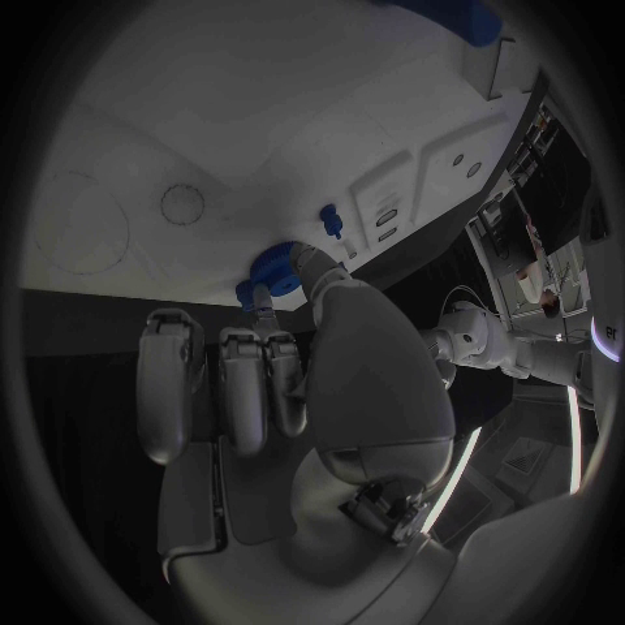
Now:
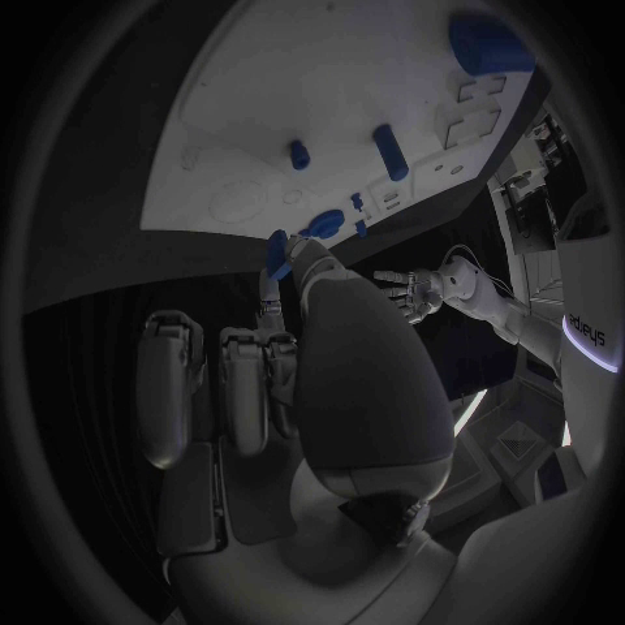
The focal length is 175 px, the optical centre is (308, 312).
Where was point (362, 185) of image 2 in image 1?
[341, 187]
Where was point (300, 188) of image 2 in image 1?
[198, 182]
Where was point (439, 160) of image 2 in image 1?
[461, 145]
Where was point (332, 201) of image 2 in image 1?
[285, 221]
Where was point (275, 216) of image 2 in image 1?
[174, 257]
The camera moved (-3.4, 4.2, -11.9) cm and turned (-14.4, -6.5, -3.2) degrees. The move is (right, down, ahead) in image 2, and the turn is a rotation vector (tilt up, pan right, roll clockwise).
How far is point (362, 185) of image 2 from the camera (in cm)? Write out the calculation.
In image 1: (341, 187)
Lens distortion: too large to triangulate
Estimated depth ~ 20.5 cm
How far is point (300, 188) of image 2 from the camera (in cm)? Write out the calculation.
In image 1: (198, 182)
Lens distortion: too large to triangulate
Estimated depth ~ 17.5 cm
